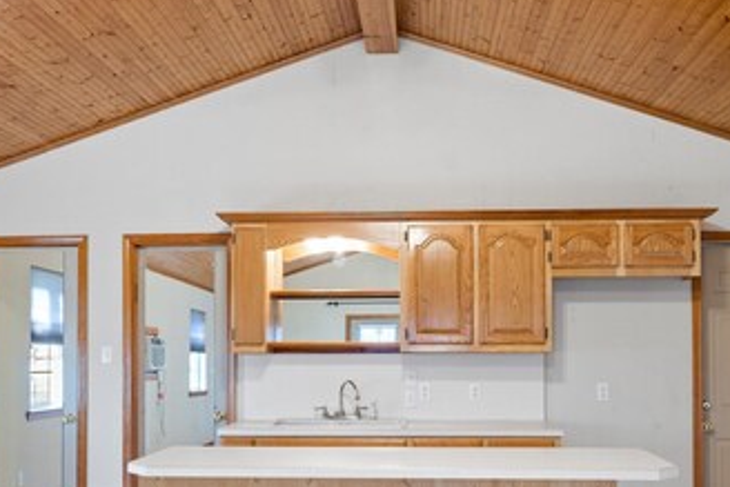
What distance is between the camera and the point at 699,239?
4.59 meters

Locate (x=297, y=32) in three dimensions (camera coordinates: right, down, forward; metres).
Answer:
(-0.40, -1.26, 4.89)

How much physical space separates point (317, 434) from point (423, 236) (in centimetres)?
132

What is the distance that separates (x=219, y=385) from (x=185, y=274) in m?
0.96

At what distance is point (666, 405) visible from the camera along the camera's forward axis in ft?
15.6

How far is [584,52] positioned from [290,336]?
8.00ft

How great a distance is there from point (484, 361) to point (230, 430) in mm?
1616

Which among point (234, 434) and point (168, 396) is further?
point (168, 396)

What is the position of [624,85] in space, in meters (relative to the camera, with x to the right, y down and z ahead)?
(1.58, -0.95, 4.79)

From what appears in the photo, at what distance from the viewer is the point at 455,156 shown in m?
5.08

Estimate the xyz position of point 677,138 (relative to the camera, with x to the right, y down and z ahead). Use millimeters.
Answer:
(1978, -652, 4945)

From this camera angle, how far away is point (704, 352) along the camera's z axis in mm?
4813

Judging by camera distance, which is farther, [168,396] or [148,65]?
[168,396]

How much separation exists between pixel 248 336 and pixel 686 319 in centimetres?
273

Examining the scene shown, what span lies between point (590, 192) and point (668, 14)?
4.65 ft

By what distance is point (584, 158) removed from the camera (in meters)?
5.00

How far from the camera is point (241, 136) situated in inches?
206

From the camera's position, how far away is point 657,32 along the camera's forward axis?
3994 millimetres

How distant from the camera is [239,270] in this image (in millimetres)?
4789

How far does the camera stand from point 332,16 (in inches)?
190

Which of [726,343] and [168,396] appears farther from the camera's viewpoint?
[168,396]
